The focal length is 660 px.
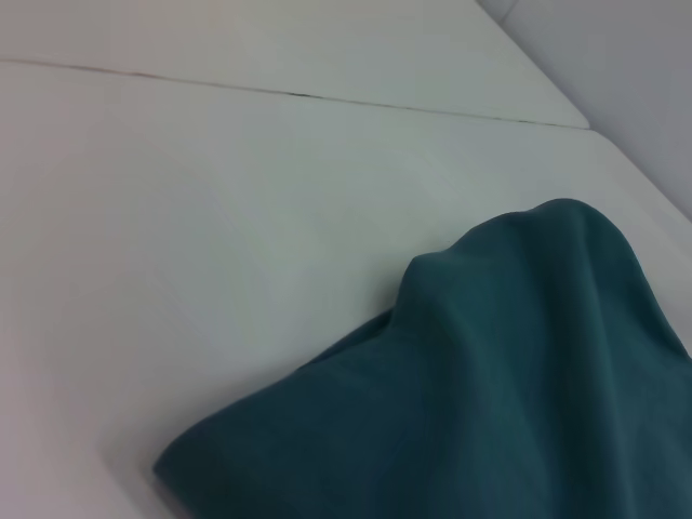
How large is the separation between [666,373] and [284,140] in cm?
26.6

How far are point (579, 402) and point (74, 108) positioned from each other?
27.2cm

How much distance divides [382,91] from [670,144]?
391 millimetres

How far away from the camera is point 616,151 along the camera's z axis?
733mm

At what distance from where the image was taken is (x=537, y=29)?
815 mm

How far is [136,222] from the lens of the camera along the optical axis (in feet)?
0.892

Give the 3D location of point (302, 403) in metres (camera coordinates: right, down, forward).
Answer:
(-0.013, 0.050, 0.235)

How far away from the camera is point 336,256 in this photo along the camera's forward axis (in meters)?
0.329

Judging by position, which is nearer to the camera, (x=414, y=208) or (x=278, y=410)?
(x=278, y=410)

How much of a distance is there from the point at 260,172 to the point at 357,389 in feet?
0.459

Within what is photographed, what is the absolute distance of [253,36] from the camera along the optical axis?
1.460 feet

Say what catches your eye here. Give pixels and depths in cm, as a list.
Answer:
- table [217, 216]: 30.1 cm
- shirt [508, 378]: 31.0 cm

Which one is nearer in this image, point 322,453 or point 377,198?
point 322,453

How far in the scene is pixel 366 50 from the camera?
53.8 cm

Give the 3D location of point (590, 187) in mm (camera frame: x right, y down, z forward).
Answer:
(230, -70, 606)

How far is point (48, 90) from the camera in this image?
0.298 meters

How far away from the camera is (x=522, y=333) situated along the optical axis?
13.39 inches

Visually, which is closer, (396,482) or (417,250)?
(396,482)
